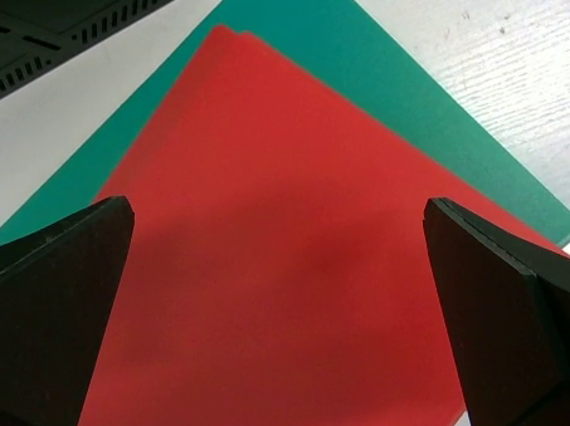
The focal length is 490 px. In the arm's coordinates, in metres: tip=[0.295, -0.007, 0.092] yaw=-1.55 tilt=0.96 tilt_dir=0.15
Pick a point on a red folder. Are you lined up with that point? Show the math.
Red folder: at (276, 323)
Where the gripper would land if it went straight down: (318, 199)
Error right in the picture ≈ -0.020 m
Error up in the picture ≈ -0.059 m
Picture right, in the arm's axes = (cos(yaw), sin(yaw)) = (cos(-1.55), sin(-1.55)) = (0.021, -1.000)
Picture up, in the arm's axes = (-sin(yaw), cos(yaw)) = (1.000, 0.021)
Move = error right · picture right + error up · picture up = -0.020 · (0.021, -1.000) + (-0.059) · (1.000, 0.021) = (-0.059, 0.019) m
Target = tip + move = (0.295, -0.007) + (-0.059, 0.019) = (0.236, 0.012) m
Distance to move = √((-0.059)² + 0.019²) = 0.062 m
Lined up (within 0.02 m)? 0.062 ≥ 0.02, so no
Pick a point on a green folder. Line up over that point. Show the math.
Green folder: at (287, 3)
Where the gripper would land if it went straight down: (318, 199)
Error right in the picture ≈ -0.016 m
Error up in the picture ≈ 0.099 m
Picture right, in the arm's axes = (cos(yaw), sin(yaw)) = (cos(-1.55), sin(-1.55)) = (0.021, -1.000)
Picture up, in the arm's axes = (-sin(yaw), cos(yaw)) = (1.000, 0.021)
Move = error right · picture right + error up · picture up = -0.016 · (0.021, -1.000) + 0.099 · (1.000, 0.021) = (0.099, 0.018) m
Target = tip + move = (0.295, -0.007) + (0.099, 0.018) = (0.394, 0.011) m
Distance to move = √(0.099² + 0.018²) = 0.101 m
Lined up already (within 0.02 m)? 0.101 ≥ 0.02, so no
